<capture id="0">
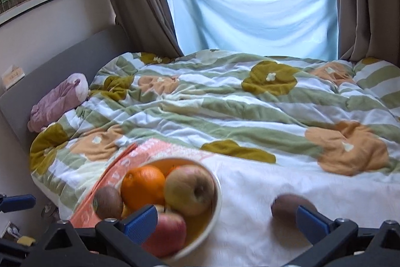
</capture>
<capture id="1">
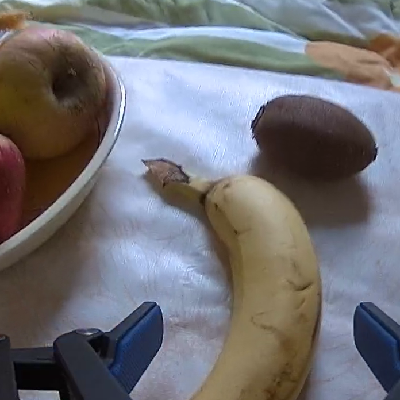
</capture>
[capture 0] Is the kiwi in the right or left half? left
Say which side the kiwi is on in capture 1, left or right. right
